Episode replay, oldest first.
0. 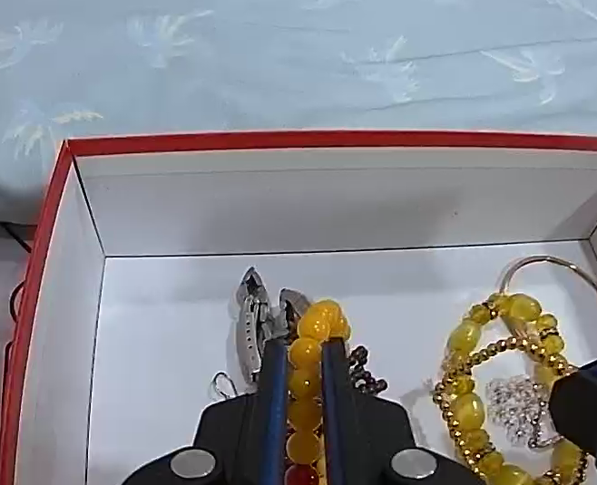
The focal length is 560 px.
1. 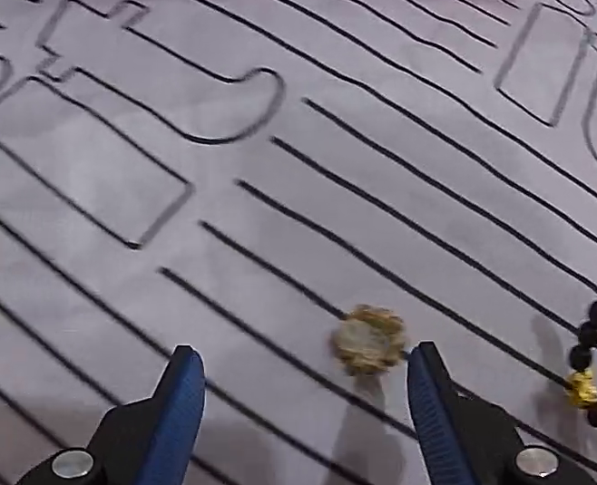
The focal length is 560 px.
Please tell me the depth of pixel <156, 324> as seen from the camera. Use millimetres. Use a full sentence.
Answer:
The depth of pixel <156, 324> is 147 millimetres.
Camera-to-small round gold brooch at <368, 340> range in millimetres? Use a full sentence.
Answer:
Relative to the camera, the small round gold brooch at <368, 340> sits at a depth of 148 millimetres.
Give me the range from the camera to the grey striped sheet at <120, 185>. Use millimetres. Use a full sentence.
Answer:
The depth of the grey striped sheet at <120, 185> is 162 millimetres.
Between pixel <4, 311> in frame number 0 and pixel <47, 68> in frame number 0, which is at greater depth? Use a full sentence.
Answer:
In terms of distance to the camera, between pixel <4, 311> in frame number 0 and pixel <47, 68> in frame number 0 the larger belongs to pixel <47, 68> in frame number 0.
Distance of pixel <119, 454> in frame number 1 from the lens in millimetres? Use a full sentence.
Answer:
From where the picture was taken, pixel <119, 454> in frame number 1 is about 84 millimetres away.
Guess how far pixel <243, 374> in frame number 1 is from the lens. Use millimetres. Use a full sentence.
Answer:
The distance between the camera and pixel <243, 374> in frame number 1 comes out to 144 millimetres.
